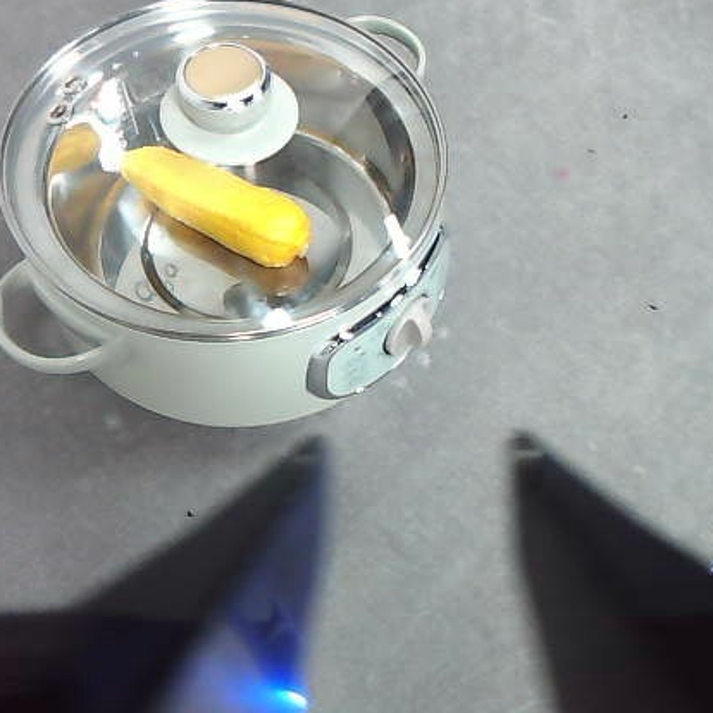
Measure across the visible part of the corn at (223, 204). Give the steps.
True span ≈ 12.8 cm
Edge pixels: (124, 155), (308, 247)
Apparent span = sqrt((308 - 124)^2 + (247 - 155)^2) = 206 px
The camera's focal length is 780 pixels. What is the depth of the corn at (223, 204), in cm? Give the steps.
Depth = focal length * true span / apparent span = 780 * 12.8 / 206 = 48.5 cm
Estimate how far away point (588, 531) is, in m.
0.094
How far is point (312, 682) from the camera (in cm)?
43.0
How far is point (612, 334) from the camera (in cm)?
55.6
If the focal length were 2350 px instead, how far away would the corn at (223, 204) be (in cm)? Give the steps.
Depth = focal length * true span / apparent span = 2350 * 12.8 / 206 = 146.0 cm
